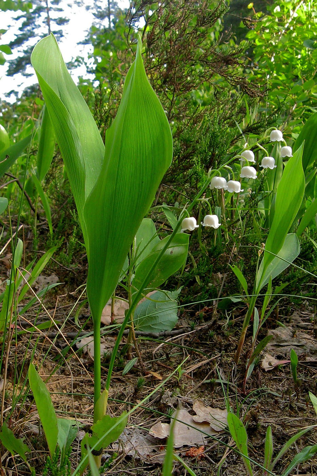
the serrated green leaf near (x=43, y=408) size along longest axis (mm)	48
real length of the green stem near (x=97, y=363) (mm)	56
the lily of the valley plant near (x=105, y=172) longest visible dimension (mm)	197
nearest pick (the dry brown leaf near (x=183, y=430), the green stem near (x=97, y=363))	green stem
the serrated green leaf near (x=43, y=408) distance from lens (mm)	236
